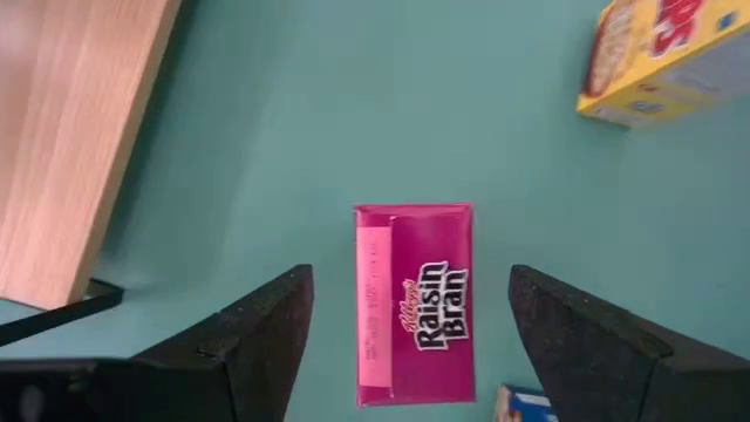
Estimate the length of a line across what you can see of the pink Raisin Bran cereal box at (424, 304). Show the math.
True size ≈ 3.9 cm
Endpoints: (357, 305), (471, 304)
Size in the image = √((471 − 357)² + (305 − 304)²) = 114 px
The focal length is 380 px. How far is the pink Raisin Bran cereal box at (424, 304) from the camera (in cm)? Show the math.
Depth = focal length × true size ÷ size in the image = 380 × 3.9 ÷ 114 = 13.0 cm
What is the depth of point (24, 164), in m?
0.203
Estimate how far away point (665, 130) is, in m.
0.260
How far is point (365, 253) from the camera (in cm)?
13.0
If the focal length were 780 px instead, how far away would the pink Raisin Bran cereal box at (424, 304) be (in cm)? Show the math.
Depth = focal length × true size ÷ size in the image = 780 × 3.9 ÷ 114 = 26.7 cm
